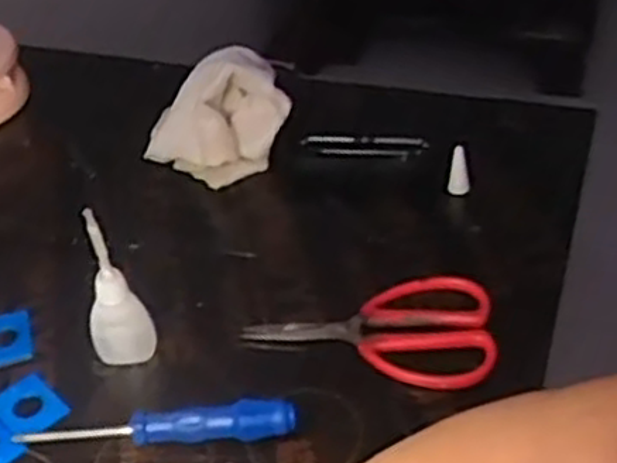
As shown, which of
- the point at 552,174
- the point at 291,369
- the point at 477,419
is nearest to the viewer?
the point at 477,419

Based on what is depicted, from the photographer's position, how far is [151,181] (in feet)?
2.247

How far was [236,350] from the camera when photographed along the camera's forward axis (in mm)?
549

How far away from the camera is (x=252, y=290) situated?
1.926ft

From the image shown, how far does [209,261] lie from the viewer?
1.996 ft

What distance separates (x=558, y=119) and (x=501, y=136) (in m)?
0.047

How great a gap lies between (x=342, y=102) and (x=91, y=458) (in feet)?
1.176

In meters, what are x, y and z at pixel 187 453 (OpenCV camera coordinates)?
(-0.065, 0.120, 0.494)

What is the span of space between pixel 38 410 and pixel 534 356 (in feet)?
0.927

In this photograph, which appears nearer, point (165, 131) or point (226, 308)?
point (226, 308)

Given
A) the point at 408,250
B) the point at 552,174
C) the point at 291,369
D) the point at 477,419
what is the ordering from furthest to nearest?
the point at 552,174, the point at 408,250, the point at 291,369, the point at 477,419

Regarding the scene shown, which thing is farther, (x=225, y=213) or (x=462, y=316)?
(x=225, y=213)

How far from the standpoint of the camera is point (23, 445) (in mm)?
498

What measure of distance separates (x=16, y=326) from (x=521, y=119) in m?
0.396

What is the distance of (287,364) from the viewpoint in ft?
1.763

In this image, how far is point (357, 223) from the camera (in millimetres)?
625

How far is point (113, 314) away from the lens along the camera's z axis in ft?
1.704

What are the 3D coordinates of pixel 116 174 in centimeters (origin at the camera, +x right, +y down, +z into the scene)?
(-14.5, -4.3, 69.3)

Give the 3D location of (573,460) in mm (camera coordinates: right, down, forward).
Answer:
(116, 100, 405)

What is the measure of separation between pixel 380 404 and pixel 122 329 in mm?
153

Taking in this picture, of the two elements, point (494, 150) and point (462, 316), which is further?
point (494, 150)

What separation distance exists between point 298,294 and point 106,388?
0.429 ft

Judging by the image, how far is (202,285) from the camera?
0.594m
